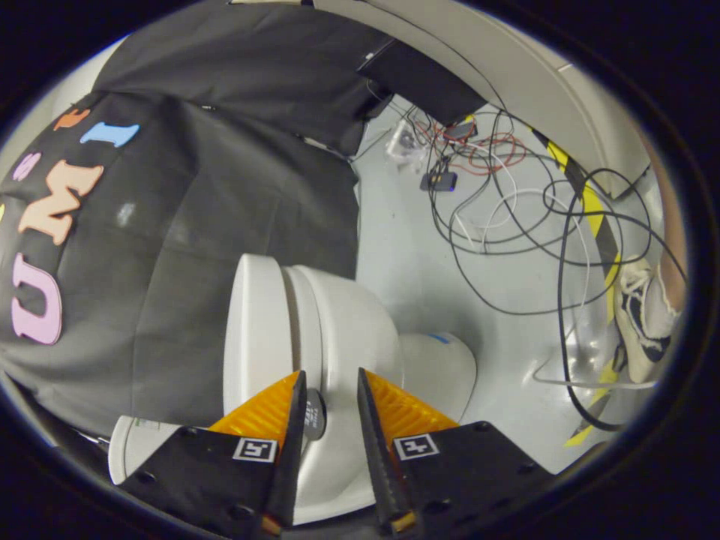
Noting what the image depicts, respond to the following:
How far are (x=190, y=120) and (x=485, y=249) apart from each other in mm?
1139

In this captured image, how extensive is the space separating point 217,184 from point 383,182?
1.788 ft

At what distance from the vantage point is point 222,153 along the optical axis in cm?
70.4

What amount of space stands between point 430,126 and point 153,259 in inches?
33.79

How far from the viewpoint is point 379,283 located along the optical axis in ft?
2.094

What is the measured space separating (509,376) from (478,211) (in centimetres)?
31.4

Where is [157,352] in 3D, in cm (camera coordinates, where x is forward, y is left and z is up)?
(45.5, 53.8, -25.3)

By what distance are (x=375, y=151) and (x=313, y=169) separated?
246 mm

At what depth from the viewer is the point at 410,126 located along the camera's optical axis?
1.897 ft

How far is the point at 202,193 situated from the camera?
640 millimetres

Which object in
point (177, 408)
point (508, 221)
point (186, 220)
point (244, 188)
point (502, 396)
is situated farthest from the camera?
point (244, 188)

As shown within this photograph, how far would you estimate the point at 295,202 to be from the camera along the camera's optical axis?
842 mm

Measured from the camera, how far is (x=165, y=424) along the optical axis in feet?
1.230

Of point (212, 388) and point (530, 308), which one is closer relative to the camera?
point (530, 308)

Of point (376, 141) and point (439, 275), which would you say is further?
point (376, 141)

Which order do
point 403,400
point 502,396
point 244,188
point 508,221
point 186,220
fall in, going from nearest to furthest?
point 403,400, point 502,396, point 508,221, point 186,220, point 244,188

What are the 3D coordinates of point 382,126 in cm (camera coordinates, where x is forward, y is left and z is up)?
(77.6, -10.2, 62.0)

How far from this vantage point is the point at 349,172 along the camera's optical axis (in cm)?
93.8

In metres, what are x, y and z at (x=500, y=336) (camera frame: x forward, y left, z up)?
(0.311, -0.212, -0.109)

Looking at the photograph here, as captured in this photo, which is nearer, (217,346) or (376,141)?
(217,346)

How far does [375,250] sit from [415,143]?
0.367m

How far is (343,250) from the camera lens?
0.862 metres

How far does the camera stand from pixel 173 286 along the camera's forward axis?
1.751 feet
